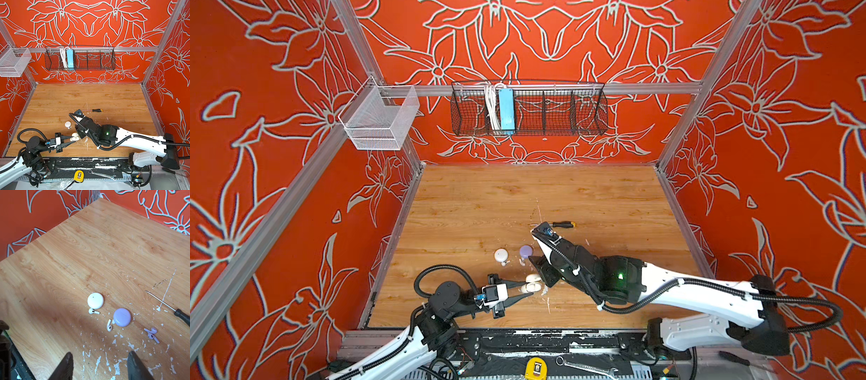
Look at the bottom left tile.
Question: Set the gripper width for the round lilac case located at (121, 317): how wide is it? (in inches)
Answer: 1.9 inches

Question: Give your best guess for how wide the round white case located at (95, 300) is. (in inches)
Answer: 2.0 inches

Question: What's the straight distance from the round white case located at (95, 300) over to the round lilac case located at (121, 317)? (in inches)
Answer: 3.5 inches

